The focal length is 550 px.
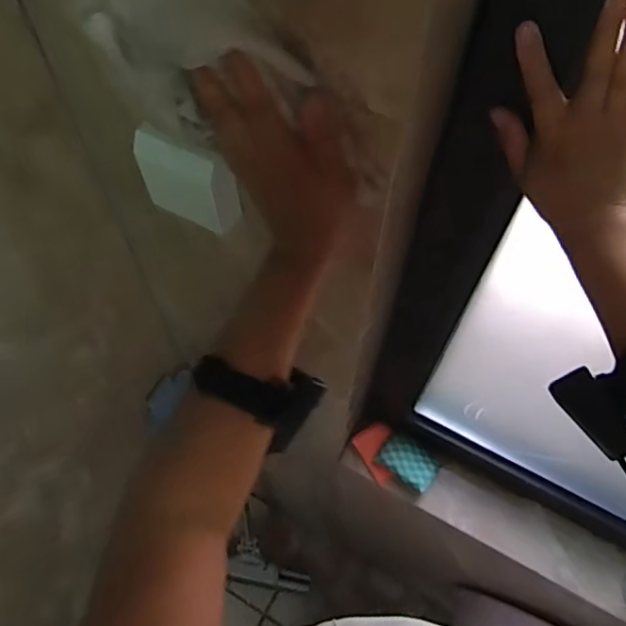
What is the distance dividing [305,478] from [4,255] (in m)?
1.203

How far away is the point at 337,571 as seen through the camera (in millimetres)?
1659

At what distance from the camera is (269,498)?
1.709 metres

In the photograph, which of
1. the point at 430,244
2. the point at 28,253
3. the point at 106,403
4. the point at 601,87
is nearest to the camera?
the point at 601,87

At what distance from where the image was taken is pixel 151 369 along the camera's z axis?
34.39 inches

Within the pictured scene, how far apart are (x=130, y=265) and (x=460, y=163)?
44.8 centimetres

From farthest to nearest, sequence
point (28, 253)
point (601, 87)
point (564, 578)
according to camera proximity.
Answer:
point (564, 578) → point (28, 253) → point (601, 87)

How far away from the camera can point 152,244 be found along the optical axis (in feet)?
2.480

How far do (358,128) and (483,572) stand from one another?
42.68 inches

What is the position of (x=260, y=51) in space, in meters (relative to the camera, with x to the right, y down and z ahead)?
(-0.033, -0.165, 0.347)

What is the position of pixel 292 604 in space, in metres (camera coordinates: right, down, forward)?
(-0.061, 0.880, 1.663)

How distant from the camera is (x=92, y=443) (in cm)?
85.4

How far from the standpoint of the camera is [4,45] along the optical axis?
46.9 centimetres

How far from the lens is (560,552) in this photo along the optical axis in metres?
0.977

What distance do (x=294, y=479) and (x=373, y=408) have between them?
706mm

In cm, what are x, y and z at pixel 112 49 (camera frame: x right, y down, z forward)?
(-12.7, -16.7, 34.9)

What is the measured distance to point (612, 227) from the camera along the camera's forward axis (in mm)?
421

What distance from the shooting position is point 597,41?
36.7 centimetres

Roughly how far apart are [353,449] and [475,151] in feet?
2.084

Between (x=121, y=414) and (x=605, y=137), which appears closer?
(x=605, y=137)

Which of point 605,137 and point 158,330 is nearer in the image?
point 605,137

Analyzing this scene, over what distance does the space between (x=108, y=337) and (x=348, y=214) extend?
49.7 centimetres
